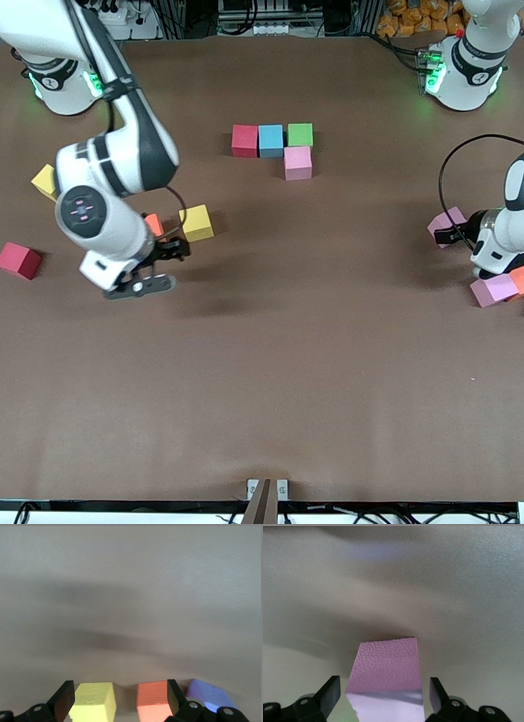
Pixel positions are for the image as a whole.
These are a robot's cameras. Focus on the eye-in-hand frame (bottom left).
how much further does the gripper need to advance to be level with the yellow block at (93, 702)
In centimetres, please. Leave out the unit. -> 8.1
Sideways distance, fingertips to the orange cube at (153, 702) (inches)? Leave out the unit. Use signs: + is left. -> -1.8
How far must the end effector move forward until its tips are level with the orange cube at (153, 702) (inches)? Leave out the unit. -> 2.8
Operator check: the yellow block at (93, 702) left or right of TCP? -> left
